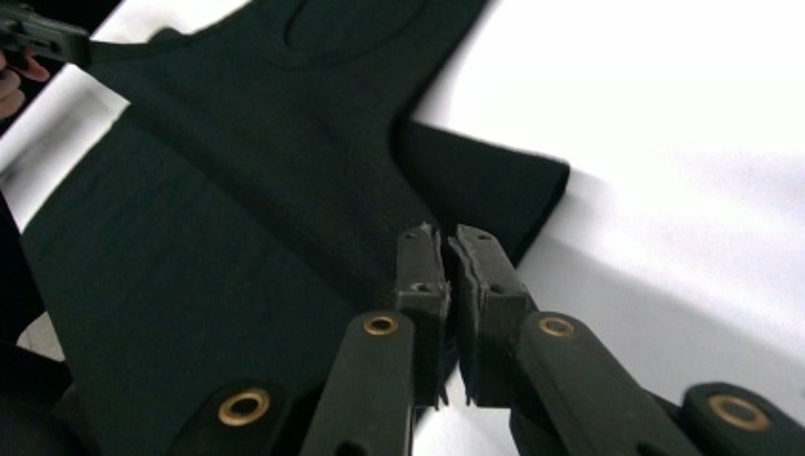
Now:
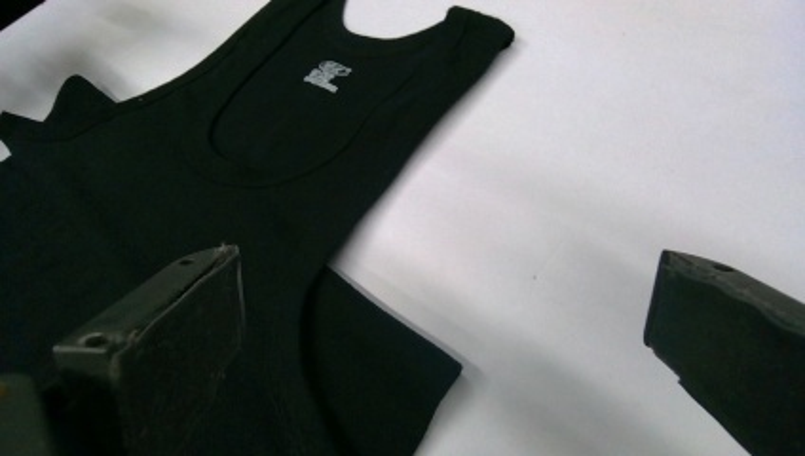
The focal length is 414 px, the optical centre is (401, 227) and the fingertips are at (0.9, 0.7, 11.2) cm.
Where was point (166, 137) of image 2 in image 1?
[244, 49]
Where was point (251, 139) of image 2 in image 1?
[323, 31]
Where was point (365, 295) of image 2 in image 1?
[450, 132]
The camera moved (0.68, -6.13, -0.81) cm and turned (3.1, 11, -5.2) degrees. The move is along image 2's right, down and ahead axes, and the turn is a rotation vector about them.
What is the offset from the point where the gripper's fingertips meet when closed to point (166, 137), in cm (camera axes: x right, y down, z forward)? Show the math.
In image 1: (244, 49)
Lens distortion: small
Corrected for the turn = (244, 49) rotated by (-3.1, -11, 5.2) degrees = (168, 42)
Shift in y = 42 − 137 = -95 px
Pixels from centre = 42 − 227 = -185 px
Depth = (focal length × move down − pixels from centre × move ahead) ÷ shift = (414 × (-6.13) − (-185) × (-0.81)) ÷ (-95) = (-2537.82 − 149.85) ÷ (-95) = -2687.67 ÷ (-95) = 28.3 cm
Right of the camera ≈ -16.3 cm
Down from the camera ≈ -6.2 cm
Offset = (right, down, depth) − fingertips = (-16.3, -6.2, 28.3) − (0.9, 0.7, 11.2) = (-17.2, -6.9, 17.1) cm
Between the fingers? no
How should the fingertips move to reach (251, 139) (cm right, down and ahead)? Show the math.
In image 1: (323, 31)
Lens distortion: small
Corrected for the turn = (323, 31) rotated by (-3.1, -11, 5.2) degrees = (258, 38)
Shift in y = 38 − 139 = -101 px
Pixels from centre = 38 − 227 = -189 px
Depth = (focal length × move down − pixels from centre × move ahead) ÷ shift = (414 × (-6.13) − (-189) × (-0.81)) ÷ (-101) = (-2537.82 − 153.09) ÷ (-101) = -2690.91 ÷ (-101) = 26.6 cm
Right of the camera = (x − centre x) × depth ÷ focal length = (251 − 401) × 26.6 ÷ 414 = -9.6 cm
Down from the camera = (y − centre y) × depth ÷ focal length = (139 − 227) × 26.6 ÷ 414 = -5.7 cm
Offset = (right, down, depth) − fingertips = (-9.6, -5.7, 26.6) − (0.9, 0.7, 11.2) = (-10.5, -6.4, 15.4) cm
Between the fingers? no
